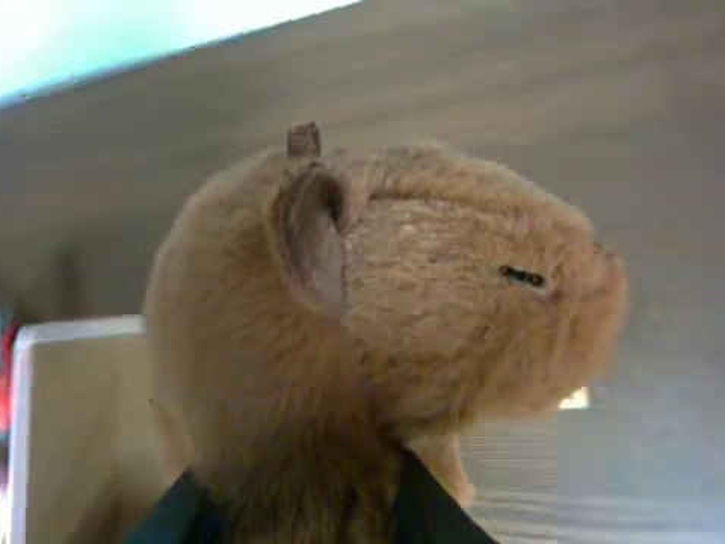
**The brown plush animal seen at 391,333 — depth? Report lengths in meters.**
Approximately 0.072 meters

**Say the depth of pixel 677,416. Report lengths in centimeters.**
Approximately 31.9 centimeters

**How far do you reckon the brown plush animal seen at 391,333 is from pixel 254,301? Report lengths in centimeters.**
Approximately 2.1 centimeters

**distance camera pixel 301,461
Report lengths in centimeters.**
Approximately 6.9 centimeters

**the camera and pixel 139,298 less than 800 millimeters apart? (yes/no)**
Yes

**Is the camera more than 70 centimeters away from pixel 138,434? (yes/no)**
No

